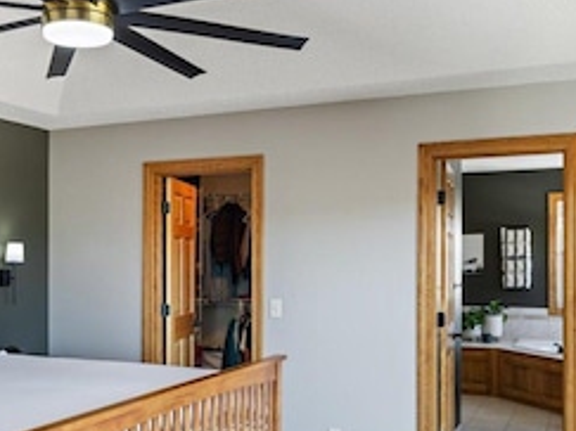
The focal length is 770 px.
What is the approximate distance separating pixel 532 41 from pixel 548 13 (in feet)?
0.65

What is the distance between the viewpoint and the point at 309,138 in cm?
506

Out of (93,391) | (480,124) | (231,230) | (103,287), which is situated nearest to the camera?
(93,391)

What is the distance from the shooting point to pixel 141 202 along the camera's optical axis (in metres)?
5.54

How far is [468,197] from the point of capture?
9.08 m

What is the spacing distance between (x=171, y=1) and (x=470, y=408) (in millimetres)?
6121

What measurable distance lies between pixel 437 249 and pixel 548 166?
4.27m

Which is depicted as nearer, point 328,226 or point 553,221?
point 328,226

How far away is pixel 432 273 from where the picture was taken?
186 inches

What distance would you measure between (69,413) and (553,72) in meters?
3.02

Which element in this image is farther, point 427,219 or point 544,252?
point 544,252

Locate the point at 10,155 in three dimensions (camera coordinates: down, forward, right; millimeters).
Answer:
(-430, 5447, -2000)

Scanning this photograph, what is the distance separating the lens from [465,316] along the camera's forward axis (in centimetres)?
851

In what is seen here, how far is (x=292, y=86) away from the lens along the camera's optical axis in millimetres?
4630

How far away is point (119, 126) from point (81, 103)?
1.60 feet

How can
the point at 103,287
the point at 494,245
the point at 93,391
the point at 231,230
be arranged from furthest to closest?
the point at 494,245 → the point at 231,230 → the point at 103,287 → the point at 93,391

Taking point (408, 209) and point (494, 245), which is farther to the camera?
point (494, 245)

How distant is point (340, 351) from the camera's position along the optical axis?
4.89 meters

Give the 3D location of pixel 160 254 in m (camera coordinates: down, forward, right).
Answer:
(0.29, 5.57, -0.94)

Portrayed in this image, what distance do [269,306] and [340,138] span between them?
1180 millimetres

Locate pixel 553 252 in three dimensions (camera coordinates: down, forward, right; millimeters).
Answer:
(415, 8571, 2818)

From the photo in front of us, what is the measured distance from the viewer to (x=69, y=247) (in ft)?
18.8

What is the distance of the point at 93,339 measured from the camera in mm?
5634
